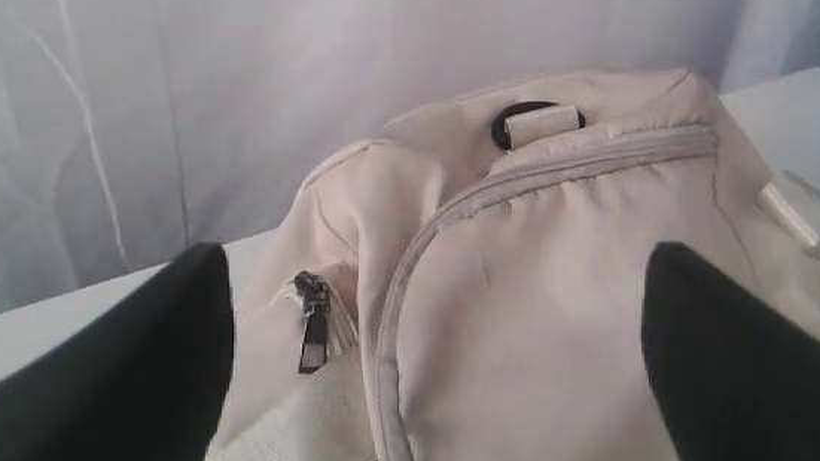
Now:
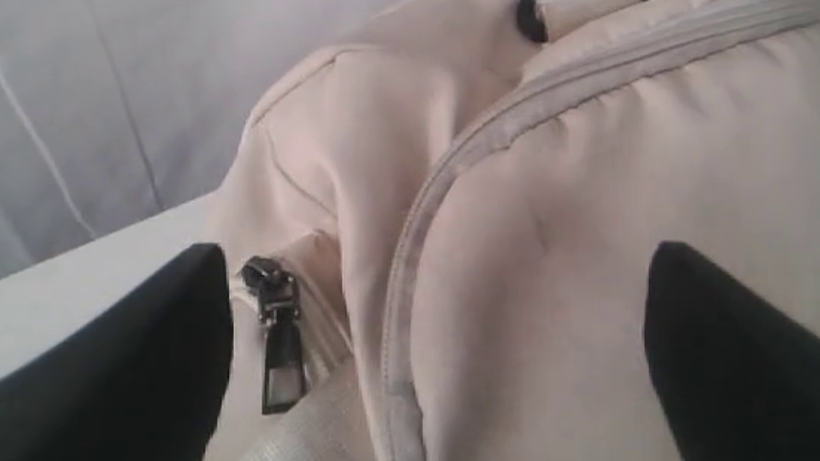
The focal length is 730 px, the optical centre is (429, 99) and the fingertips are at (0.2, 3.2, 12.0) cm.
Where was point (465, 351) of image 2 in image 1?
[431, 340]
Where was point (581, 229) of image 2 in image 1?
[515, 274]
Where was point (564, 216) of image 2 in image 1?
[505, 264]
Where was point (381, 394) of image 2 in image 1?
[375, 364]
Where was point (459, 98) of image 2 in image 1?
[445, 182]
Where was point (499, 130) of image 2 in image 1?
[468, 205]
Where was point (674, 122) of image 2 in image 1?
[585, 213]
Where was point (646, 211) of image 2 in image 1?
[558, 268]
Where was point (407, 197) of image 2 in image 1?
[404, 242]
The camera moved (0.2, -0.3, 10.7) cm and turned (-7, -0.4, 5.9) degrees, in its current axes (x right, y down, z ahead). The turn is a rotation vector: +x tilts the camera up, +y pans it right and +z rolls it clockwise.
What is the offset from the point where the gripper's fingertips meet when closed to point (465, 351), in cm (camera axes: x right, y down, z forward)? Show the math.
Same point in image 1: (431, 340)
Lens distortion: small
With the camera's turn undone = (431, 340) rotated by (7, 0.4, -5.9) degrees = (455, 243)
Disparity in y = 243 - 351 = -108 px
Pixels from centre = 243 - 99 = 144 px
Depth = (focal length * move down - pixels from centre * move ahead) / disparity = (730 * (-0.3) - 144 * 10.7) / (-108) = (-219 - 1540.8) / (-108) = -1759.8 / (-108) = 16.3 cm
Right of the camera = (x - centre x) * depth / focal length = (465 - 429) * 16.3 / 730 = 0.8 cm
Down from the camera = (y - centre y) * depth / focal length = (351 - 99) * 16.3 / 730 = 5.6 cm
Offset = (right, down, depth) - fingertips = (0.8, 5.6, 16.3) - (0.2, 3.2, 12.0) = (0.6, 2.4, 4.3) cm
Between the fingers? no
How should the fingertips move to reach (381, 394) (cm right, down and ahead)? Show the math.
Same point in image 1: (375, 364)
Lens distortion: small
With the camera's turn undone = (375, 364) rotated by (7, 0.4, -5.9) degrees = (404, 271)
Disparity in y = 271 - 394 = -123 px
Pixels from centre = 271 - 99 = 172 px
Depth = (focal length * move down - pixels from centre * move ahead) / disparity = (730 * (-0.3) - 172 * 10.7) / (-123) = (-219 - 1840.4) / (-123) = -2059.4 / (-123) = 16.7 cm
Right of the camera = (x - centre x) * depth / focal length = (381 - 429) * 16.7 / 730 = -1.1 cm
Down from the camera = (y - centre y) * depth / focal length = (394 - 99) * 16.7 / 730 = 6.7 cm
Offset = (right, down, depth) - fingertips = (-1.1, 6.7, 16.7) - (0.2, 3.2, 12.0) = (-1.3, 3.5, 4.7) cm
Between the fingers? no
